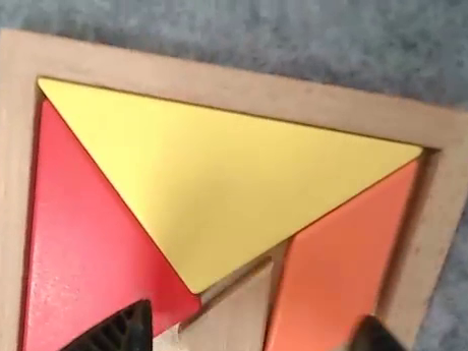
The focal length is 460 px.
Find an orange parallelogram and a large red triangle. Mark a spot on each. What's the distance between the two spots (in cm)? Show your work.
Orange parallelogram: pixel (331, 286), depth ≈ 12.5 cm
Large red triangle: pixel (88, 255), depth ≈ 12.9 cm
Gap in the image plane ≈ 6.7 cm
Depth gap = 12.9 − 12.5 = 0.4 cm
Straight-line distance = √(gap in the image plane² + depth gap²) = √(6.7² + 0.4²) = 6.7 cm
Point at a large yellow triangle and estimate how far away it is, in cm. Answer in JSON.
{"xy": [219, 194], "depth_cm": 12.1}
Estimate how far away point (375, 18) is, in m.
0.12
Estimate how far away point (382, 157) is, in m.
0.11
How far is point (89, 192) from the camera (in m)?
0.12
